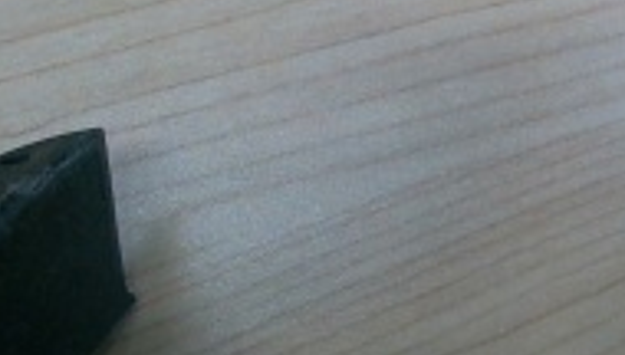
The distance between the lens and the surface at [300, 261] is 10 cm.
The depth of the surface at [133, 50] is 12 cm.
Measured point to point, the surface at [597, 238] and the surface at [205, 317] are 6 cm apart.
